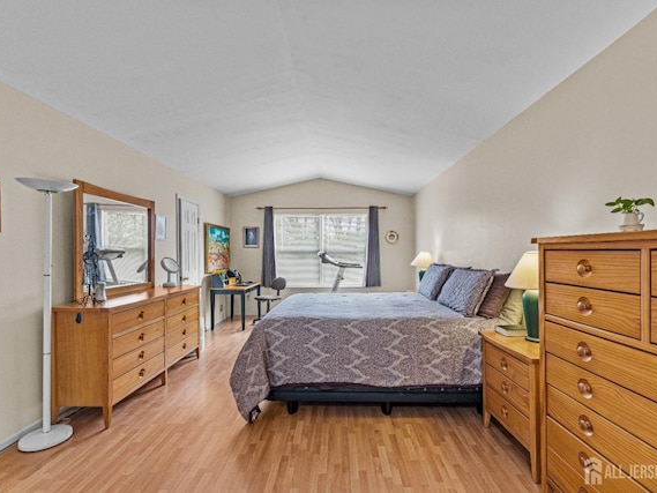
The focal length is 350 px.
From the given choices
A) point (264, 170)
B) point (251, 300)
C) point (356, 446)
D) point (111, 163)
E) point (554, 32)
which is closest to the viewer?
point (554, 32)

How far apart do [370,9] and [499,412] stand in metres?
2.45

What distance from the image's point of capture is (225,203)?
6.36 meters

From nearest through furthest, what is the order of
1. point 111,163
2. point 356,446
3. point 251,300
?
point 356,446 → point 111,163 → point 251,300

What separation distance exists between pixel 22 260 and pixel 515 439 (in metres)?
3.34

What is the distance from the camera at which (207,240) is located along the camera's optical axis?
5451 mm

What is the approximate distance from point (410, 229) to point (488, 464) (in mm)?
4769

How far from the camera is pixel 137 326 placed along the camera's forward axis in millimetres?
2781

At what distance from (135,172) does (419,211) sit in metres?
4.24

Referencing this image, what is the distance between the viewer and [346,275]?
21.4 feet

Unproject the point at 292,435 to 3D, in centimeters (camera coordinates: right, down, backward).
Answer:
(-23, 123, -230)

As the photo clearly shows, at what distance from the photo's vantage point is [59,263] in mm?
2666

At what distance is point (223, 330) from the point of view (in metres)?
5.31

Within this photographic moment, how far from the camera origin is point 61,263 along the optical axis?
2.69 m

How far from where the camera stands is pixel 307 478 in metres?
1.86

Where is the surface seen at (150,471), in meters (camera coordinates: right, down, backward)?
(-0.98, 1.24, -1.96)

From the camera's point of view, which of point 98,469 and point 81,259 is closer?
point 98,469

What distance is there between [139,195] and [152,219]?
10.9 inches

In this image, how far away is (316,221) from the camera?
21.4 feet

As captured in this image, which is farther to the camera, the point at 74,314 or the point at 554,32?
the point at 74,314

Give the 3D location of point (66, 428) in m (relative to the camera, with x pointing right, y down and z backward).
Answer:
(-1.73, 1.20, -2.37)

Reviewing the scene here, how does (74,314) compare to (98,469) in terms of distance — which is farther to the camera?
(74,314)

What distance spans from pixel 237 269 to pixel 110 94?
4242 mm
